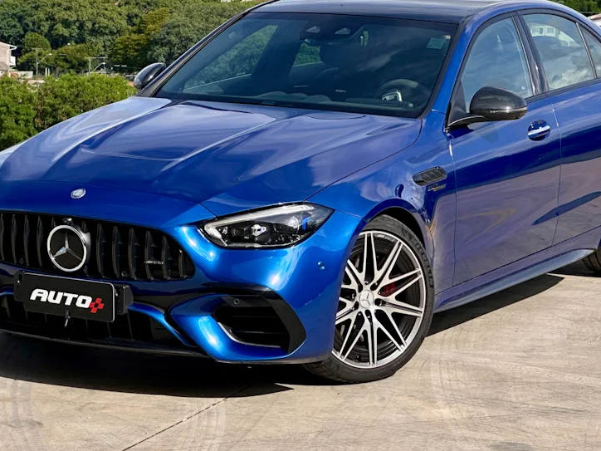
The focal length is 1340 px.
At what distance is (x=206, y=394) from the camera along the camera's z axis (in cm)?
503

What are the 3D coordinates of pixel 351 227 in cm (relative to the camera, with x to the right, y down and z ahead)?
(19, 1, 488)

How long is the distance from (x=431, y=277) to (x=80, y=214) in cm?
143

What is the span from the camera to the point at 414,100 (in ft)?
18.5

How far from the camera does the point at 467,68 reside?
584 centimetres

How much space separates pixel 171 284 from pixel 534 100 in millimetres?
2246

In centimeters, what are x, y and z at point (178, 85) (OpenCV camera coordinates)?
(-57, -65, 626)

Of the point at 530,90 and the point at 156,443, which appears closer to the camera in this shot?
the point at 156,443

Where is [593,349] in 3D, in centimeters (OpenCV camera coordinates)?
(127, 54, 576)

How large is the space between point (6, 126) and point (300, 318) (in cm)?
4704

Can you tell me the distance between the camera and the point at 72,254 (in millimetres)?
4831

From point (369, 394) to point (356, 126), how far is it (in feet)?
3.61

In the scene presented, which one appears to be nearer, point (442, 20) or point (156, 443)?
point (156, 443)

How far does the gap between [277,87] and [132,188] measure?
51.4 inches

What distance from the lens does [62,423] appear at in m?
4.66

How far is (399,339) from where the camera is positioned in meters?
5.28

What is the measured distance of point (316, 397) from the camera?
5.01 meters

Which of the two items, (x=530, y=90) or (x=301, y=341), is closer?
(x=301, y=341)

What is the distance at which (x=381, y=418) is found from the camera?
475 cm

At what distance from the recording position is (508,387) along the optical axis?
5153mm

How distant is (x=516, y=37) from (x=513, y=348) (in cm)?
151
